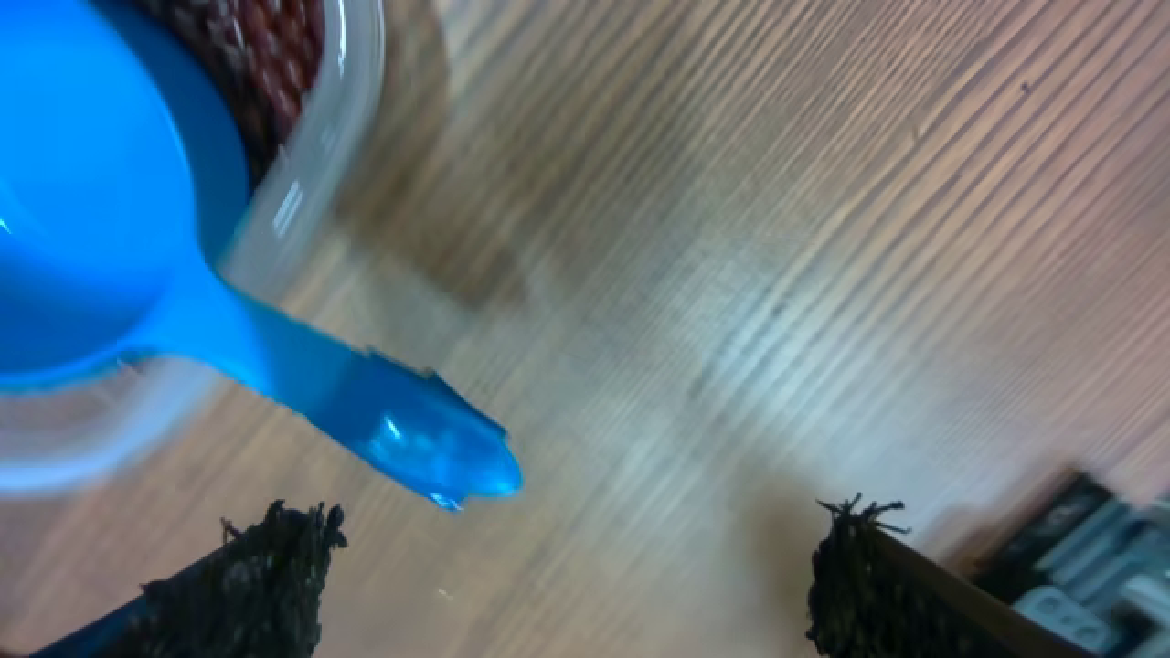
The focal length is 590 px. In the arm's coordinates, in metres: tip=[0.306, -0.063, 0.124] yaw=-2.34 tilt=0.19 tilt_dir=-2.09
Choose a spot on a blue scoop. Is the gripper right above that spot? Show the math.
Blue scoop: pixel (123, 165)
Where the gripper would land: (516, 287)
Gap right in the image ≈ -0.102 m
Gap up in the image ≈ 0.050 m
Image right, in the arm's axes = (cos(yaw), sin(yaw)) = (cos(-2.34), sin(-2.34)) = (-0.696, -0.718)
Image up, in the arm's axes = (-sin(yaw), cos(yaw)) = (0.718, -0.696)
Move = gap right × image right + gap up × image up = -0.102 × (-0.696, -0.718) + 0.050 × (0.718, -0.696) = (0.107, 0.038) m
Target = tip + move = (0.306, -0.063) + (0.107, 0.038) = (0.413, -0.025) m
Length of the move = √(0.107² + 0.038²) = 0.114 m
Lined up (within 0.02 m)? 0.114 ≥ 0.02, so no
